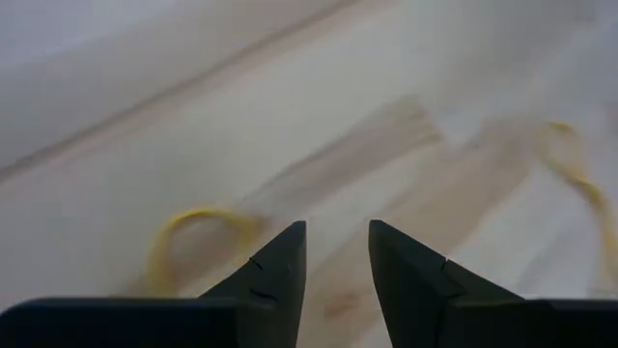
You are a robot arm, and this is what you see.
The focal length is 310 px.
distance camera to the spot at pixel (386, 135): 163mm
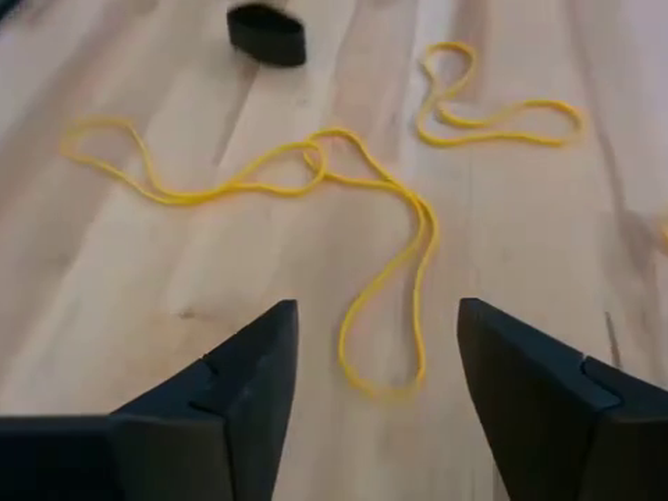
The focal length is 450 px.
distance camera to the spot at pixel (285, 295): 183mm
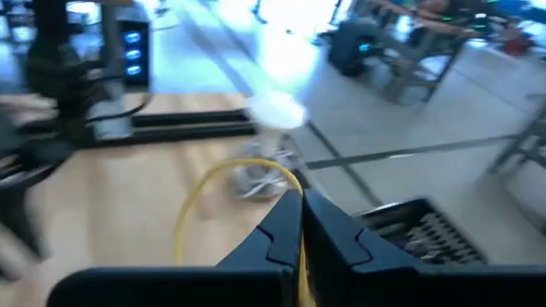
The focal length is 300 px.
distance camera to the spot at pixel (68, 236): 404mm
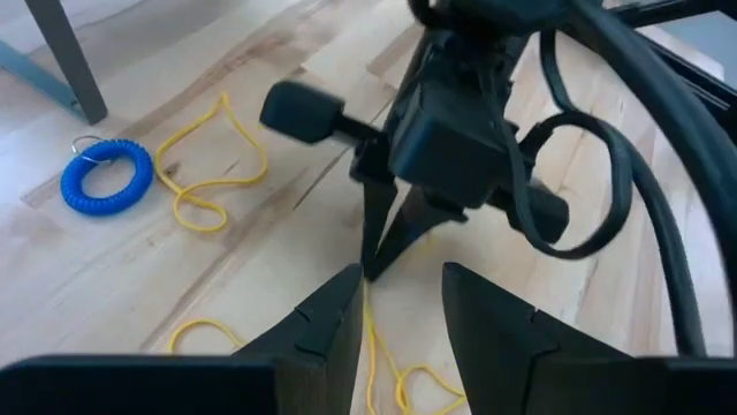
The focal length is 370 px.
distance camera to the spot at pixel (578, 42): 498mm
